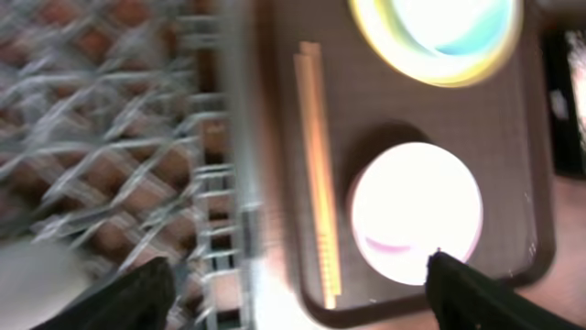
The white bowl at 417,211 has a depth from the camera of 0.296 metres.
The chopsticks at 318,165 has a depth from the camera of 0.280 metres.
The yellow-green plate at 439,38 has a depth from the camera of 0.307 metres.
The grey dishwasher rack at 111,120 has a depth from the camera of 0.239 metres.
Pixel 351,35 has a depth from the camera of 0.291 metres.
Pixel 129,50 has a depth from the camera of 0.243 metres.
